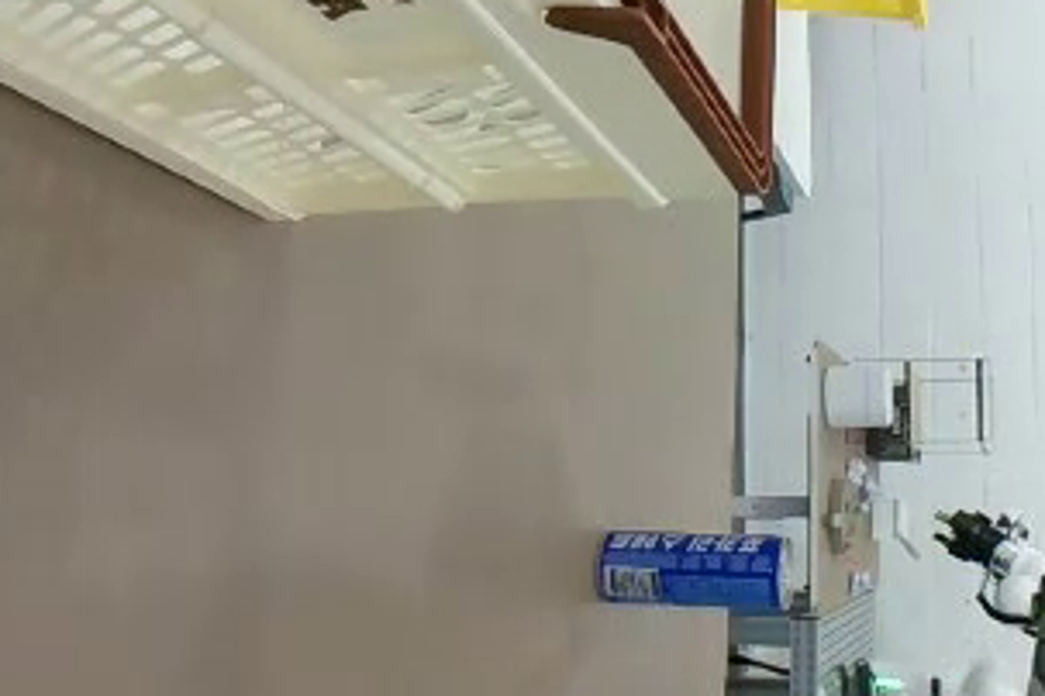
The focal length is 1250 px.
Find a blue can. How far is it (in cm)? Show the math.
Pixel: (650, 566)
Edges: (598, 567), (784, 574)
Size in pixels = √((784 − 598)² + (574 − 567)²) = 186 px
True size ≈ 12.8 cm
Depth = focal length × true size ÷ size in pixels = 1250 × 12.8 ÷ 186 = 86.0 cm
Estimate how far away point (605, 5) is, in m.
0.29
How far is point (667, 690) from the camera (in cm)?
100.5
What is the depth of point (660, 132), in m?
0.38
